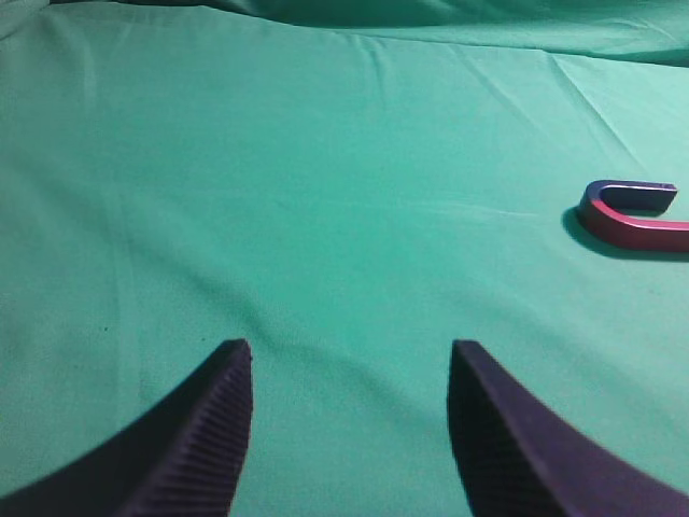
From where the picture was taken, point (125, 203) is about 32.2 cm away.
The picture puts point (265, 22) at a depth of 56.9 cm.
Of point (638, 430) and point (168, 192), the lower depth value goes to point (638, 430).
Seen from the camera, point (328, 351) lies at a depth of 25.1 cm.
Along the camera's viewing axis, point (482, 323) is 27.5 cm out.
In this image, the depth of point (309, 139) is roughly 39.9 cm.
